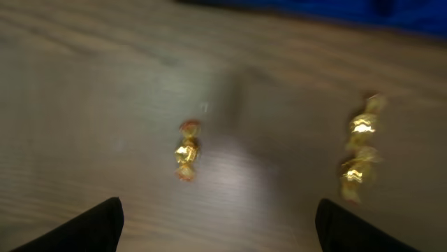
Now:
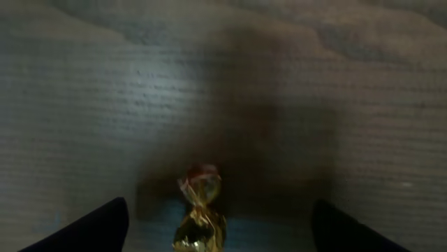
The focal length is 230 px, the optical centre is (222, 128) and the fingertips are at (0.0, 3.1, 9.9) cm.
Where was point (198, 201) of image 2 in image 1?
[187, 135]
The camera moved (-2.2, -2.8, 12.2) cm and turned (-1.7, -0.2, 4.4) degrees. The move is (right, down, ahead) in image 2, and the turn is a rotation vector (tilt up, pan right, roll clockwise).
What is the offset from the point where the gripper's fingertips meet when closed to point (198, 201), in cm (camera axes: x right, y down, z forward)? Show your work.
In image 1: (187, 135)
Lens distortion: small
With the camera's turn undone = (187, 135) rotated by (1.7, 0.2, -4.4) degrees = (188, 131)
Parallax in y = 131 − 201 = -70 px
Pixels from centre = 131 − 128 = 3 px
Depth = (focal length × move down − pixels from centre × move ahead) ÷ parallax = (230 × (-2.8) − 3 × 12.2) ÷ (-70) = (-644 − 36.6) ÷ (-70) = -680.6 ÷ (-70) = 9.7 cm
Right of the camera = (x − centre x) × depth ÷ focal length = (198 − 222) × 9.7 ÷ 230 = -1.0 cm
Down from the camera = (y − centre y) × depth ÷ focal length = (201 − 128) × 9.7 ÷ 230 = 3.1 cm
Offset = (right, down, depth) − fingertips = (-1.0, 3.1, 9.7) − (0.0, 3.1, 9.9) = (-1.0, 0.0, -0.2) cm
Would the fingertips close on that exact spot? yes
